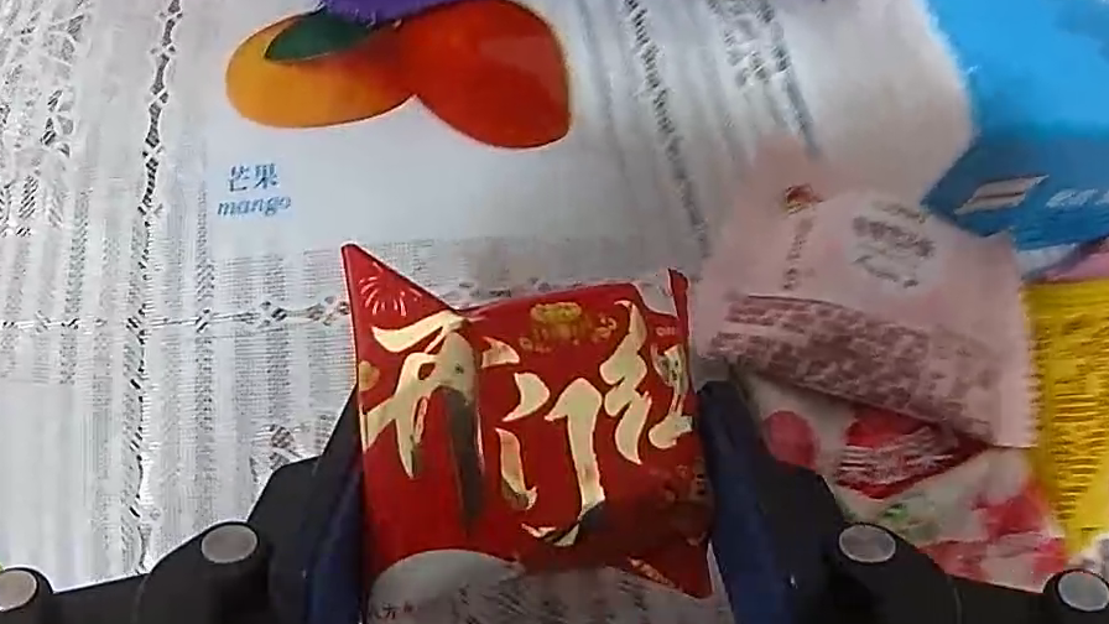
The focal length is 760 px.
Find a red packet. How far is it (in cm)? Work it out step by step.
Location: (527, 437)
Edge pixels: (361, 427), (693, 414)
Apparent size = sqrt((693 - 361)^2 + (427 - 414)^2) = 332 px
Actual size: about 4.2 cm
Depth = focal length * actual size / apparent size = 760 * 4.2 / 332 = 9.6 cm
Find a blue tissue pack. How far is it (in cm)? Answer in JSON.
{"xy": [1063, 91], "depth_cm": 13.6}
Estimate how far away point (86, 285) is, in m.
0.143
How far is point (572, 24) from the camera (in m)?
0.197
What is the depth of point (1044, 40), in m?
0.141
